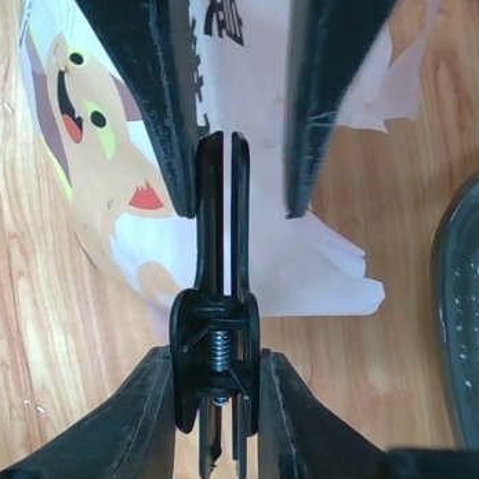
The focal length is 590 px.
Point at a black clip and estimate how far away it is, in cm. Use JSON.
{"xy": [213, 312], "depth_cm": 14.0}
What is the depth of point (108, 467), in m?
0.078
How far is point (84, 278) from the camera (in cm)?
38.4
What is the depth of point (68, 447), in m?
0.085
